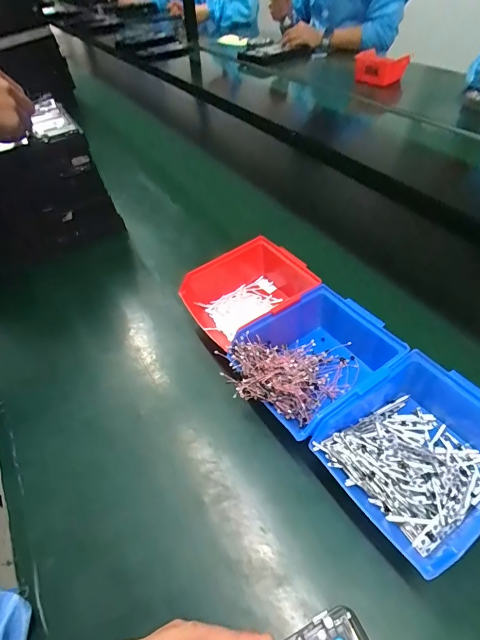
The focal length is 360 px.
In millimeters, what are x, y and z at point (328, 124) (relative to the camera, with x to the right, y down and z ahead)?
(393, -868, 1615)

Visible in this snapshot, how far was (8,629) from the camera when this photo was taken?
25.2cm

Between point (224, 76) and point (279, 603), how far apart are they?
6.488 ft

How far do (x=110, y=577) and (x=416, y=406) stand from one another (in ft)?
1.034

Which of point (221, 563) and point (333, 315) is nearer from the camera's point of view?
point (221, 563)

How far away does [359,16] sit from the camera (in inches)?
50.13

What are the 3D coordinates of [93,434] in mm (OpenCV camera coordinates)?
(-151, 119, 376)

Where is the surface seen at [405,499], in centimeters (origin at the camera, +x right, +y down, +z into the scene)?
(13.5, 14.6, 29.6)

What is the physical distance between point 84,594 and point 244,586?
0.424 feet

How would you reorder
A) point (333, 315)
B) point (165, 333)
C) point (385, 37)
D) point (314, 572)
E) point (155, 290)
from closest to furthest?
1. point (314, 572)
2. point (333, 315)
3. point (165, 333)
4. point (155, 290)
5. point (385, 37)

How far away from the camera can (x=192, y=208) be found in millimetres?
641

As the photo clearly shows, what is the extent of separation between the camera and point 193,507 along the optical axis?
12.83 inches

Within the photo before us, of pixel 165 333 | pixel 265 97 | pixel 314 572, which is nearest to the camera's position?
pixel 314 572

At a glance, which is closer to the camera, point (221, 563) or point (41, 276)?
point (221, 563)

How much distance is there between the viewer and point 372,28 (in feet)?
4.049

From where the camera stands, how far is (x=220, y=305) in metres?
0.477

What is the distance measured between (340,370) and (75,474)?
0.286 meters

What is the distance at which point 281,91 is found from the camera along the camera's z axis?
1.465m

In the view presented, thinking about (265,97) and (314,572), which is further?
(265,97)

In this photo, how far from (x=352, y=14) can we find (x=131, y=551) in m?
1.686

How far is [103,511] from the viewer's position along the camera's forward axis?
1.095 feet

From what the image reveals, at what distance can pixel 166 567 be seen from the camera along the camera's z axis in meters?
0.299

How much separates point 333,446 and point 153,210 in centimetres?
50.5
